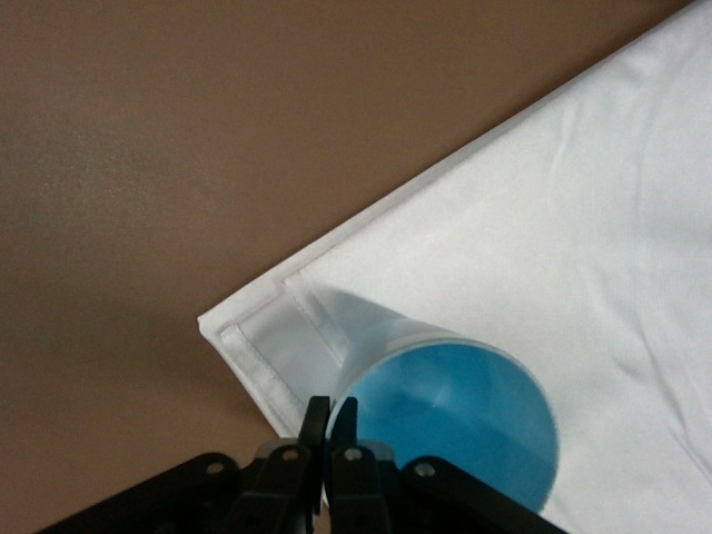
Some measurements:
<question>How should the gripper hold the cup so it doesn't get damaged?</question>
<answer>Pinch its wall gently near the rim, with just enough force to keep it from slipping.</answer>
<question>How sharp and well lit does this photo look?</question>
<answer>It's a little soft and grainy, with dim light over the brown surface and a brighter patch on the white cloth.</answer>
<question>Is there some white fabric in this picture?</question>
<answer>Yes, there is.</answer>
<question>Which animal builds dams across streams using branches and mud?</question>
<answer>Beavers build dams from branches and mud.</answer>
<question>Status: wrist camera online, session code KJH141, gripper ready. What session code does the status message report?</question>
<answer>The session code is KJH141.</answer>
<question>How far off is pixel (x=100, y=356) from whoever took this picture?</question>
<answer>It's roughly 0.204 m from the lens.</answer>
